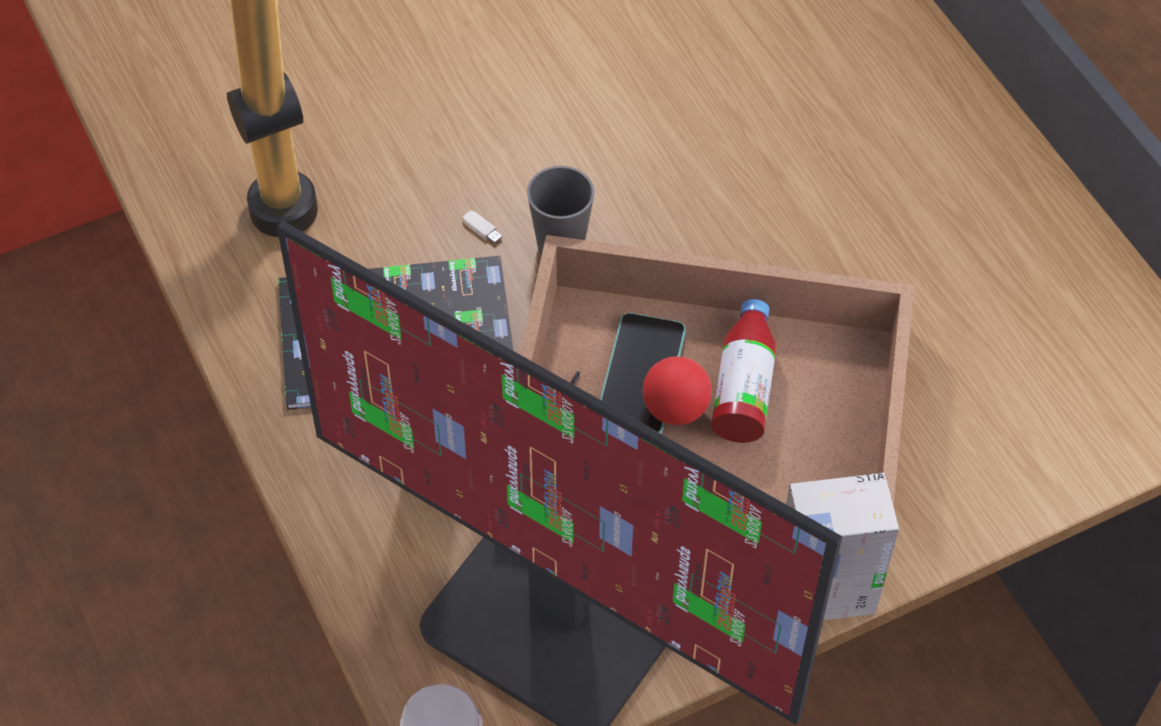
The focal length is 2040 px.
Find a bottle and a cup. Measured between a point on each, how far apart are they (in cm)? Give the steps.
Bottle: pixel (745, 377), depth ≈ 214.1 cm
Cup: pixel (560, 203), depth ≈ 228.6 cm
Difference across the image ≈ 27.4 cm
Depth difference = 228.6 - 214.1 = 14.5 cm
Straight-line distance = √(difference across the image² + depth difference²) = √(27.4² + 14.5²) = 31.0 cm
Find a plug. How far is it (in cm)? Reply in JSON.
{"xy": [482, 227], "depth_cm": 231.1}
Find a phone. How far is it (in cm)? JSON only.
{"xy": [637, 360], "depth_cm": 220.9}
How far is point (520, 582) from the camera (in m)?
2.059
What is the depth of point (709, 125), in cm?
241.0
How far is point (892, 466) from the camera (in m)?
2.063
